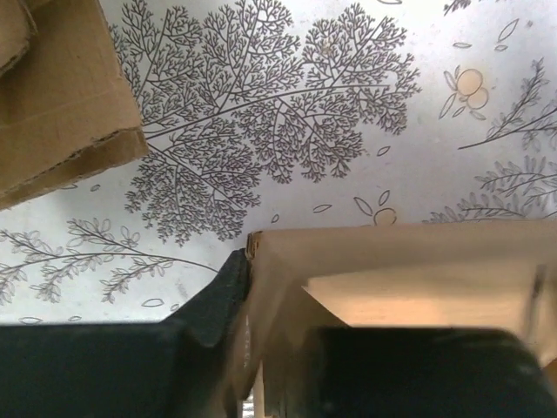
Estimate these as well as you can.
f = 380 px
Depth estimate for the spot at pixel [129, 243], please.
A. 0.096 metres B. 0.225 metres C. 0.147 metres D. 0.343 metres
C. 0.147 metres
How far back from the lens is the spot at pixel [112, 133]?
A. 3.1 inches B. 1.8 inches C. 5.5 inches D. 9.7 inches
A. 3.1 inches
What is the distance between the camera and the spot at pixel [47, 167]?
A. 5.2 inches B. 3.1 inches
B. 3.1 inches
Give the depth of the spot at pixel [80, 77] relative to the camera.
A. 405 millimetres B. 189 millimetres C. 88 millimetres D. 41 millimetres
C. 88 millimetres
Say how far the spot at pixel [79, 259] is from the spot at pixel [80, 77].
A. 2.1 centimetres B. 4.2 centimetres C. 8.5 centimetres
C. 8.5 centimetres
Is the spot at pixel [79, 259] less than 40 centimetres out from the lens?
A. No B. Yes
B. Yes
